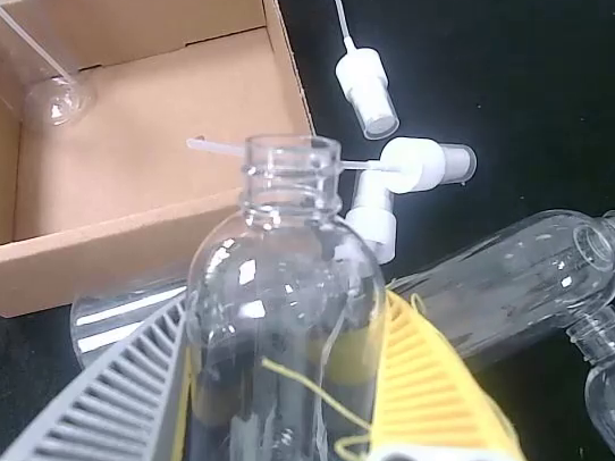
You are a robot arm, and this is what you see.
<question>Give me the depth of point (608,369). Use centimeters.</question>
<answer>21.1</answer>
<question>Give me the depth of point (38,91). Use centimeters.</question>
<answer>40.1</answer>
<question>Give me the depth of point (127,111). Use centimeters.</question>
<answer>41.3</answer>
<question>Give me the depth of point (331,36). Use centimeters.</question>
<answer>40.8</answer>
